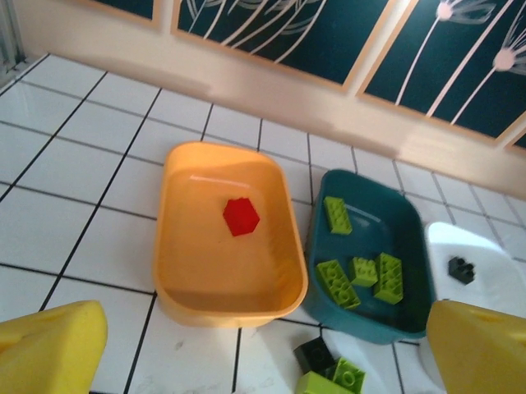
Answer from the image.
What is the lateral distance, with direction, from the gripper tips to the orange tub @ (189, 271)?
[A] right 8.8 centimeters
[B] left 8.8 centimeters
B
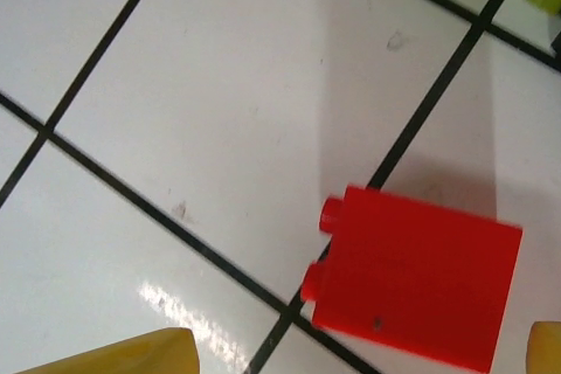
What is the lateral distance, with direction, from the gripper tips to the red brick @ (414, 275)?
right 1.3 centimeters
